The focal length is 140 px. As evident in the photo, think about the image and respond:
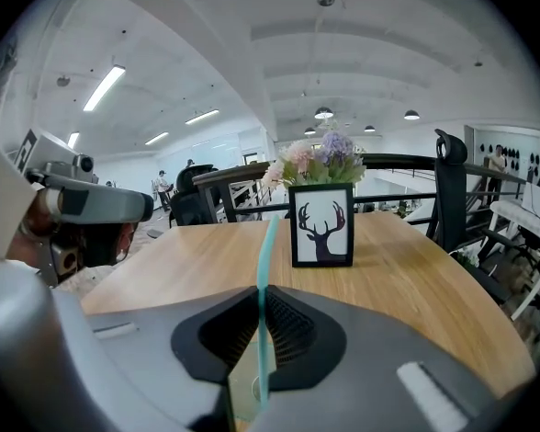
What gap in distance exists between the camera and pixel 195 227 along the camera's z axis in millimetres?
684

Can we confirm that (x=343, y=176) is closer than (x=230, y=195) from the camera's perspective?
Yes

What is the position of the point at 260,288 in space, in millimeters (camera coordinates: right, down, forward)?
(-7, 55, 98)

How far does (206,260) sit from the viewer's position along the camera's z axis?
41.0 cm

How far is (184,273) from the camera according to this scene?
14.01 inches

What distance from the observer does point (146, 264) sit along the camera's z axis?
404mm

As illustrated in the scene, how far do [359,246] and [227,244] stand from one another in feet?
1.44

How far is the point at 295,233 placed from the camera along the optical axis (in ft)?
1.08

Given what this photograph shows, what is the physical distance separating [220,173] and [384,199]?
87.2 cm

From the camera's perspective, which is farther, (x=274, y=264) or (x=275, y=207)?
(x=275, y=207)

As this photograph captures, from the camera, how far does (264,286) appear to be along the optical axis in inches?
3.87

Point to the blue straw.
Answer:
[265,247]

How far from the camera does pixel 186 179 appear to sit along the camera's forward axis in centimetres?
79.6

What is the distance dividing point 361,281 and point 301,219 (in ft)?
0.65

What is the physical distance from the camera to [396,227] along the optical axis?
406mm

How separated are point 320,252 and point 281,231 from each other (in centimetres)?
22.4

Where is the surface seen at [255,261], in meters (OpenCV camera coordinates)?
(-0.040, 0.130, 0.383)

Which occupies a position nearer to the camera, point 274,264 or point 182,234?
point 274,264
